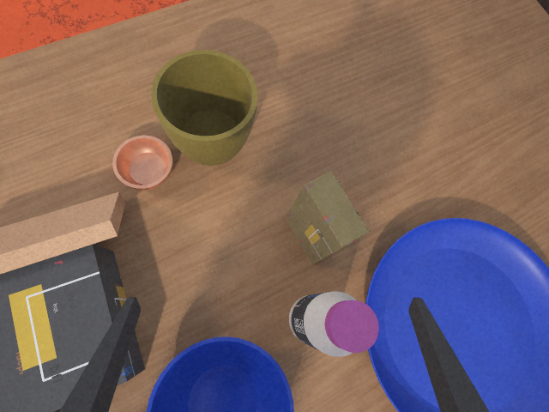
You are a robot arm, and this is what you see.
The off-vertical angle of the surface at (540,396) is 61 degrees.
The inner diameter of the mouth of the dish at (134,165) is 0.048 m.
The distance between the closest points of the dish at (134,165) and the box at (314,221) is 0.118 m.
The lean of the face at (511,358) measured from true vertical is 90 degrees.
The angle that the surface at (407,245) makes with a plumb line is 58 degrees.
